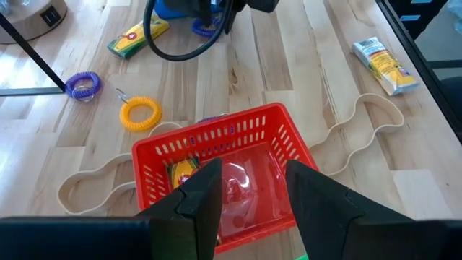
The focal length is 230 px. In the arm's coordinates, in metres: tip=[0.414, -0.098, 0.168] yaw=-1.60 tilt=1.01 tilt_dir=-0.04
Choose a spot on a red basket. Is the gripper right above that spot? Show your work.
Red basket: at (253, 137)
Spot straight below the gripper: (241, 244)
Offset right in the image ≈ 0.014 m
Offset up in the image ≈ 0.104 m
Image right, in the arm's axes = (cos(yaw), sin(yaw)) = (cos(-1.60), sin(-1.60)) = (-0.029, -1.000)
Image up, in the arm's axes = (-sin(yaw), cos(yaw)) = (1.000, -0.029)
Move = offset right · image right + offset up · image up = 0.014 · (-0.029, -1.000) + 0.104 · (1.000, -0.029) = (0.104, -0.017) m
New position = tip + move = (0.414, -0.098) + (0.104, -0.017) = (0.518, -0.115) m
Distance to move = √(0.104² + (-0.017)²) = 0.105 m
Lined up (within 0.02 m)? 0.105 ≥ 0.02, so no
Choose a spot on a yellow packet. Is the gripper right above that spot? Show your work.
Yellow packet: at (395, 79)
Spot straight below the gripper: (241, 244)
Offset right in the image ≈ 0.200 m
Offset up in the image ≈ 0.184 m
Image right, in the arm's axes = (cos(yaw), sin(yaw)) = (cos(-1.60), sin(-1.60)) = (-0.029, -1.000)
Image up, in the arm's axes = (-sin(yaw), cos(yaw)) = (1.000, -0.029)
Move = offset right · image right + offset up · image up = 0.200 · (-0.029, -1.000) + 0.184 · (1.000, -0.029) = (0.178, -0.205) m
New position = tip + move = (0.414, -0.098) + (0.178, -0.205) = (0.592, -0.303) m
Distance to move = √(0.178² + (-0.205)²) = 0.271 m
Lined up (within 0.02 m)? 0.271 ≥ 0.02, so no
